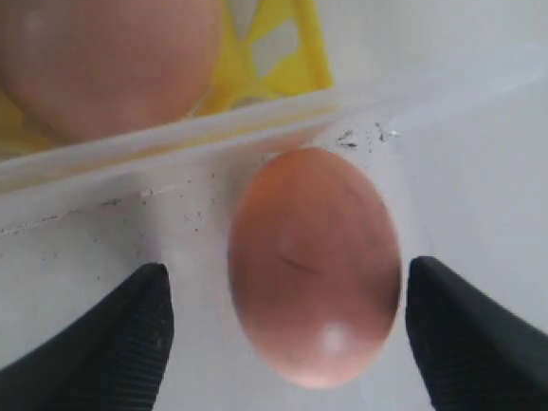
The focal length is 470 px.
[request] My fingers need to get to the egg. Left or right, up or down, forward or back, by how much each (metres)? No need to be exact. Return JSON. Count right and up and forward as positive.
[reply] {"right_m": 0.01, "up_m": 0.02, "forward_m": -0.02}
